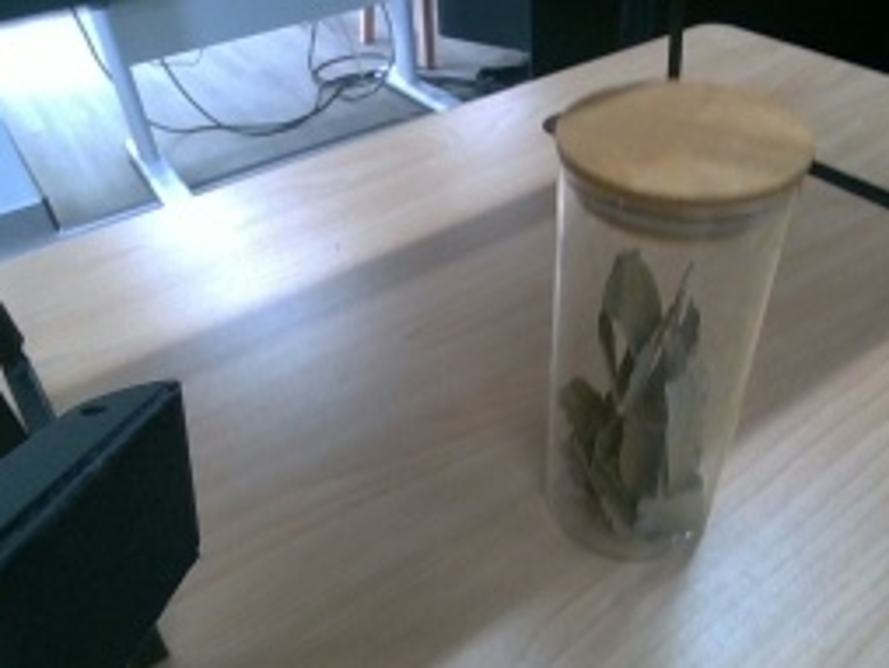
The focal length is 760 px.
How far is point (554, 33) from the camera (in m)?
1.61
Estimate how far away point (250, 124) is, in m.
2.01
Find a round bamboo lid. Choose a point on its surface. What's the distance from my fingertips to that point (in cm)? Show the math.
Where the fingertips would meet: pixel (544, 414), depth ≈ 11.4 cm
Round bamboo lid: pixel (687, 145), depth ≈ 19.5 cm
Ahead = object depth - fingertip depth = 19.5 - 11.4 = 8.1 cm
Right of the fingertips ≈ 4.4 cm
Down from the fingertips ≈ -6.4 cm
Straight-line distance = √(ahead² + right² + down²) = √(8.1² + 4.4² + (-6.4)²) = 11.2 cm
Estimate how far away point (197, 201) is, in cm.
48.8
